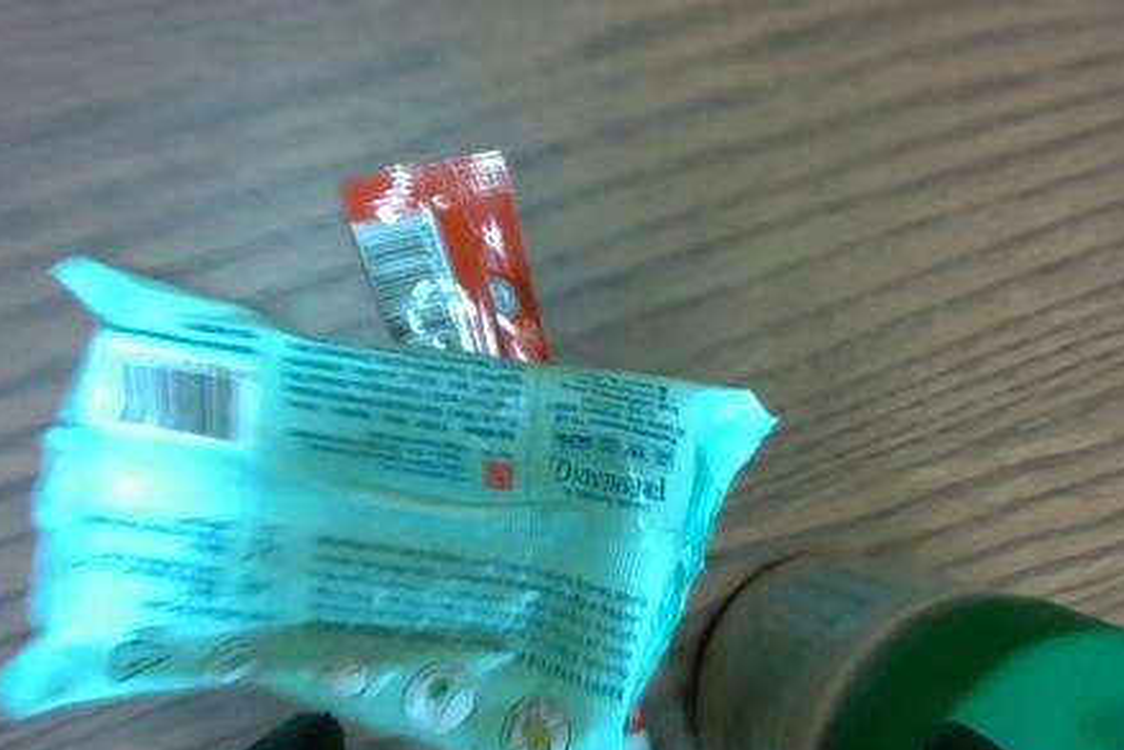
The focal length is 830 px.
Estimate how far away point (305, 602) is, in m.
0.145
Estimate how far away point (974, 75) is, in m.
0.208
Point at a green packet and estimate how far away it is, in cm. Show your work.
Location: (375, 528)
Edges: (39, 485), (687, 586)
Size in the image = sqrt((687 - 39)^2 + (586 - 485)^2) = 656 px
True size ≈ 11.9 cm
Depth = focal length * true size / size in the image = 830 * 11.9 / 656 = 15.1 cm
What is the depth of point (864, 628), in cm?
14.2
